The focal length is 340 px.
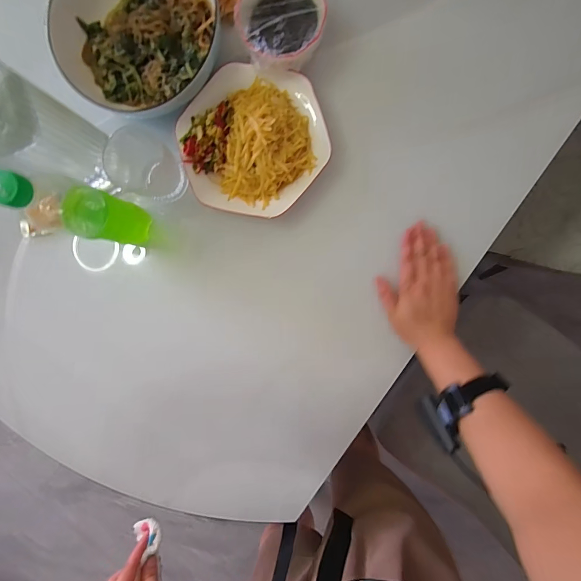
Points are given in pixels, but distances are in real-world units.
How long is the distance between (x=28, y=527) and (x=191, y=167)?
1.609 metres

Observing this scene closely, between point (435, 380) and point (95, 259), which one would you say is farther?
point (95, 259)

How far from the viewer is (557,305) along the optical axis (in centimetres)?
121.2

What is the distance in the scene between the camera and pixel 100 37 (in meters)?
0.482

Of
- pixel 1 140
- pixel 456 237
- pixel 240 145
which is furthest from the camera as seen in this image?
pixel 456 237

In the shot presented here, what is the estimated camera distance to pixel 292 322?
648 millimetres

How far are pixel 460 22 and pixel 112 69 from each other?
0.512 m

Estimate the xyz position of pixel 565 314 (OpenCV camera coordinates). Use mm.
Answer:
(970, 85, 1203)

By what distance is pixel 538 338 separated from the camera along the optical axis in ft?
2.452

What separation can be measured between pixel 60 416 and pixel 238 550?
3.648 feet

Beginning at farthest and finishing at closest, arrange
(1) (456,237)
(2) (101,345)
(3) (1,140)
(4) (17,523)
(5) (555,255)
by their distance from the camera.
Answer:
(4) (17,523) > (5) (555,255) > (2) (101,345) > (1) (456,237) > (3) (1,140)

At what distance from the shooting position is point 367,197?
60.8 centimetres

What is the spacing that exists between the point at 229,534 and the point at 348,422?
108.1 centimetres

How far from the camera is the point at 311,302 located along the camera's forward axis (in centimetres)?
64.8

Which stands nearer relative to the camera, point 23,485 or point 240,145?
point 240,145

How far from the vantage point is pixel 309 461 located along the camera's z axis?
1.945 feet

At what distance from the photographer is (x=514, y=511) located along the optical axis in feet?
1.079

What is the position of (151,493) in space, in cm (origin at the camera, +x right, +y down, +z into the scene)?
(-22.7, 33.0, 55.5)

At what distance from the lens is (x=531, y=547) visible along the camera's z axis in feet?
1.006

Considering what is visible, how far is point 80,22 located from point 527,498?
803mm

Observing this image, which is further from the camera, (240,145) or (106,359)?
(106,359)

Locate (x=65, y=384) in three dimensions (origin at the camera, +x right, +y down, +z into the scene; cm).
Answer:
(-38.6, 16.2, 58.6)

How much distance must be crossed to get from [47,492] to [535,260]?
1.777 meters
